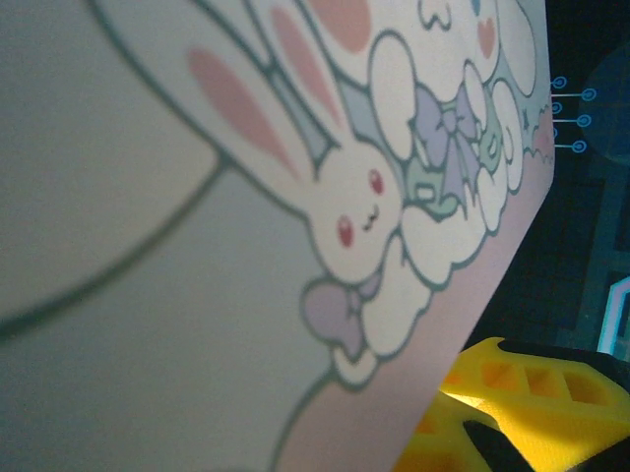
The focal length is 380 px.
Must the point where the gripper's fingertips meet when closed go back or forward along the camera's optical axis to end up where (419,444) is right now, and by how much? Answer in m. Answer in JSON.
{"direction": "back", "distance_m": 0.036}

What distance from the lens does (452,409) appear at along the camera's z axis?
65 mm

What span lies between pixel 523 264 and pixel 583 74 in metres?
0.291

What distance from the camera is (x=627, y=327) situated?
542mm

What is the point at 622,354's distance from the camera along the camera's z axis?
548mm

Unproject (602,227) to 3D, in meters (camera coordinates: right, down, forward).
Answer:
(0.417, -0.011, 0.549)

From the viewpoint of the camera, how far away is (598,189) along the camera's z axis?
549 mm

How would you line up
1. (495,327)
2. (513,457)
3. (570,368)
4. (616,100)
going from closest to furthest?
(513,457), (570,368), (616,100), (495,327)

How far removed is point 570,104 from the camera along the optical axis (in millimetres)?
558

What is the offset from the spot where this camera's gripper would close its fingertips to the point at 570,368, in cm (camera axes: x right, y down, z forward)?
(7.5, 0.6, 2.0)

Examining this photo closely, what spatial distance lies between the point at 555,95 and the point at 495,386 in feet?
1.968

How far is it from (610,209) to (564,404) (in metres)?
0.572

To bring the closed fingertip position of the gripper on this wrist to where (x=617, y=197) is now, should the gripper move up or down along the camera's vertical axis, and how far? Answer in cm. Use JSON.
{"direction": "up", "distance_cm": 8.9}

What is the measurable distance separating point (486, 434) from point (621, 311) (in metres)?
0.644

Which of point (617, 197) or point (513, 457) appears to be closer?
point (513, 457)

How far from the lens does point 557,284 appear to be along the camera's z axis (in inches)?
22.99

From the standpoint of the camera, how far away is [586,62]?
0.545 meters

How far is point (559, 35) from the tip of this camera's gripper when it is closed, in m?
0.675

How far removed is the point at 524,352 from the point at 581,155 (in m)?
0.565

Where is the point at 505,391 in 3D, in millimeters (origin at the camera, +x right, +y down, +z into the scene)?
(54, 45, 108)

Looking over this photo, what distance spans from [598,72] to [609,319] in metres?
0.356

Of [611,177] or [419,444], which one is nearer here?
[419,444]

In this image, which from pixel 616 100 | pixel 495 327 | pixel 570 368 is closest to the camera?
pixel 570 368

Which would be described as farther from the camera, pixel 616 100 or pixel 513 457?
pixel 616 100

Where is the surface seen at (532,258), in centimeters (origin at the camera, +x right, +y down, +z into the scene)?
(34.2, 3.6, 60.0)

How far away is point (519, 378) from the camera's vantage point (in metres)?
0.112

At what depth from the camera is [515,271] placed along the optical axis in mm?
614
